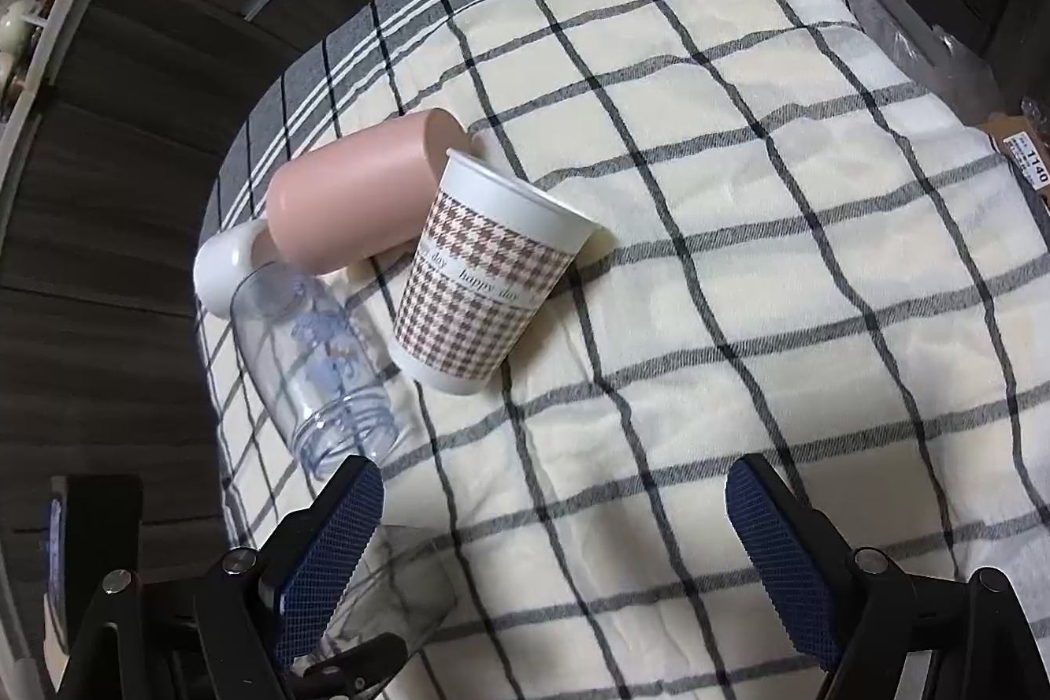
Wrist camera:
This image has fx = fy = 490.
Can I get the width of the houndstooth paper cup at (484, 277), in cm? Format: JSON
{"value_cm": 5.7}

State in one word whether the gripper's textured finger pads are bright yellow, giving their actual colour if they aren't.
Blue

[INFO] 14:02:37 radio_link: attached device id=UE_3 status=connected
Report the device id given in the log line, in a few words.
The id is UE_3

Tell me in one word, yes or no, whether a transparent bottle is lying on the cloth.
Yes

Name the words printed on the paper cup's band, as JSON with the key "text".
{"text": "happy day"}

